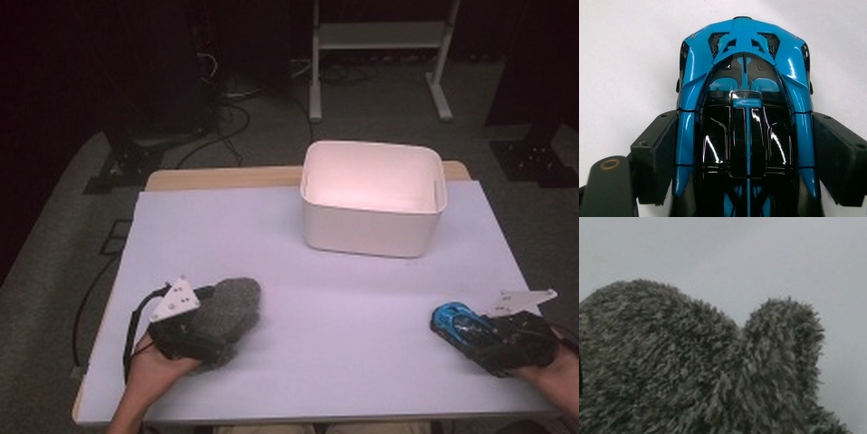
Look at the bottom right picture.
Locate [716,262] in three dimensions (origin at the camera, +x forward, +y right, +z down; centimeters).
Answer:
(23.4, -0.4, -4.0)

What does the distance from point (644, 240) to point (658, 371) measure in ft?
0.41

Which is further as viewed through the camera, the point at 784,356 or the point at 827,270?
the point at 827,270

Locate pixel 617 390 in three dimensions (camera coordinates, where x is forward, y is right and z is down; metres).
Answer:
(0.134, -0.038, 0.023)

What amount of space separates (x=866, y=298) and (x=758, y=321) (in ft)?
0.38

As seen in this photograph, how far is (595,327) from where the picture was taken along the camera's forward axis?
17.0cm

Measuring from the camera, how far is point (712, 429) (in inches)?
3.99

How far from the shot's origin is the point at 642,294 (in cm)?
18.3

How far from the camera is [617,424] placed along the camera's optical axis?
120 millimetres

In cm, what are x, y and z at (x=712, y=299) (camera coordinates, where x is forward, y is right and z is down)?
(21.3, -0.6, -1.5)

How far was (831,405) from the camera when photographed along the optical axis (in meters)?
0.17

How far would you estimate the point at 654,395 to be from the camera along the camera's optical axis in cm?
14.0

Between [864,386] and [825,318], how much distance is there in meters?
0.04

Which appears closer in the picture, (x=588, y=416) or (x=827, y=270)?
(x=588, y=416)

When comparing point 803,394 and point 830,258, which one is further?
point 830,258

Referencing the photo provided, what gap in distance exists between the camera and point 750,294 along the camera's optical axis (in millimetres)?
217

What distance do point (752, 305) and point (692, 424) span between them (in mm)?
118

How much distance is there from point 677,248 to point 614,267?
0.139ft

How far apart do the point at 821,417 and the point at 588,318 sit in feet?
0.37

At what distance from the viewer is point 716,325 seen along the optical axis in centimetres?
17.0

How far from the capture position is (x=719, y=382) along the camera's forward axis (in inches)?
4.30

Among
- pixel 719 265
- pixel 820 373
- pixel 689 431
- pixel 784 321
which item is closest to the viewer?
pixel 689 431

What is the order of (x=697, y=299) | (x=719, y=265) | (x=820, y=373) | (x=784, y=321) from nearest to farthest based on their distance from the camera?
(x=784, y=321), (x=820, y=373), (x=697, y=299), (x=719, y=265)
